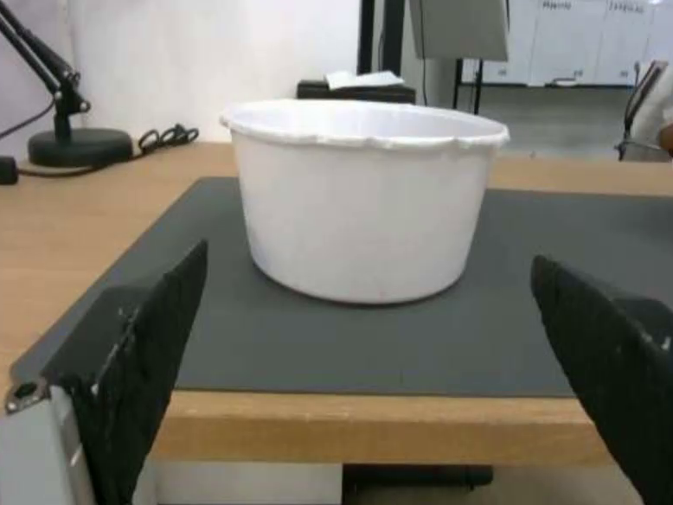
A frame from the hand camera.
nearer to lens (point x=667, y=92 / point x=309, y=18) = point x=309, y=18
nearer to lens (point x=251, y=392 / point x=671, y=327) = point x=671, y=327
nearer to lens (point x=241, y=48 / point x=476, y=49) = point x=241, y=48
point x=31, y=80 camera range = 0.776 m
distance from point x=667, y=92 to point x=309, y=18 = 1.995 m
